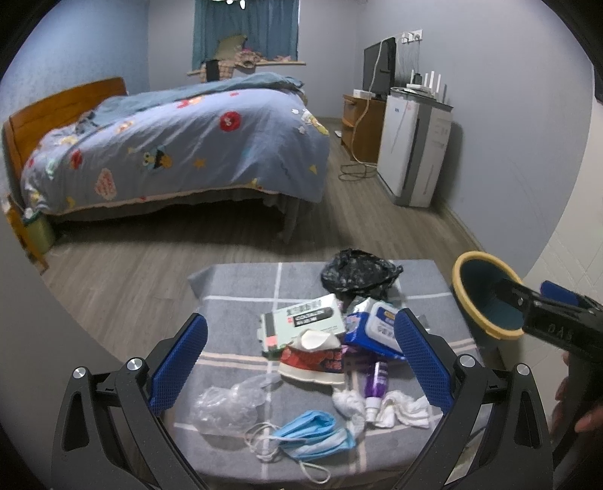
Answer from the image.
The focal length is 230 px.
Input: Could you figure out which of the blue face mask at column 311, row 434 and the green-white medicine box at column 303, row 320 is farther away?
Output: green-white medicine box
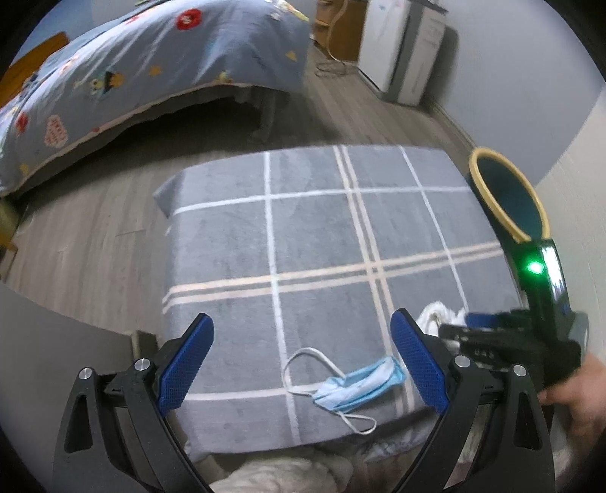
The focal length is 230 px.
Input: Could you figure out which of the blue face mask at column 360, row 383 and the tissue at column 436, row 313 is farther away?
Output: tissue
